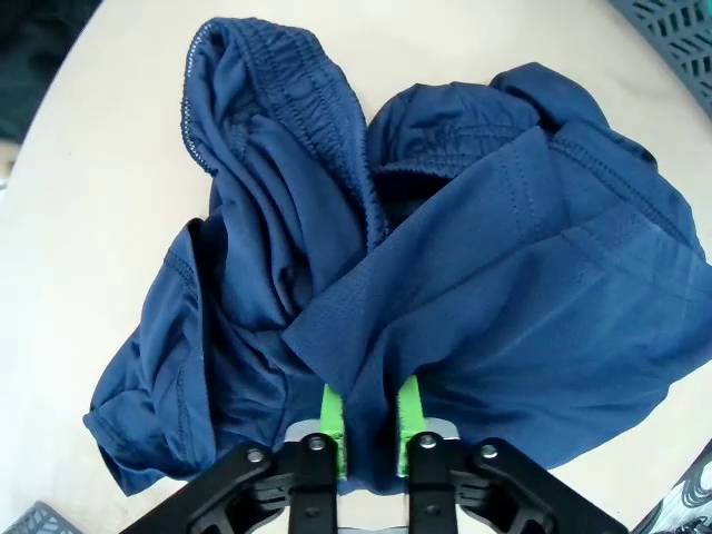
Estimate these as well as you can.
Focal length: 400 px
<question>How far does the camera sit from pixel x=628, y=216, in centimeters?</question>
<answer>Around 12.0 cm.</answer>
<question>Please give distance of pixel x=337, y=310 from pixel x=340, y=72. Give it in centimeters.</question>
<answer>About 9.1 cm.</answer>
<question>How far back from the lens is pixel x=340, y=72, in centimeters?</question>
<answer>About 14.3 cm from the camera.</answer>
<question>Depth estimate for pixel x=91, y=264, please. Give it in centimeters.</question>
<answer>Roughly 20.6 cm.</answer>
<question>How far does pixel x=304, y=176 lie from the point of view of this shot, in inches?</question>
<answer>Pixel x=304, y=176 sits about 5.3 in away.</answer>
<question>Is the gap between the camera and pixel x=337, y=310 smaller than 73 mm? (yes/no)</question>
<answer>No</answer>
